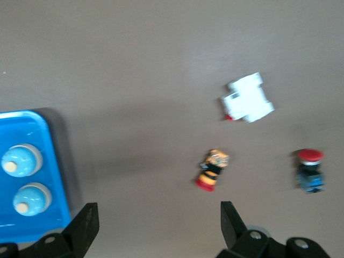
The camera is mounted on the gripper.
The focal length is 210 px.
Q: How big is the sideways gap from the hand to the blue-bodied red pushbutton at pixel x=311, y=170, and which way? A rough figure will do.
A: Right by 27 centimetres.
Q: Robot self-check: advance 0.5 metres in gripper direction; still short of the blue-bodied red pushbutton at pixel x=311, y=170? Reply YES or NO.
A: NO.
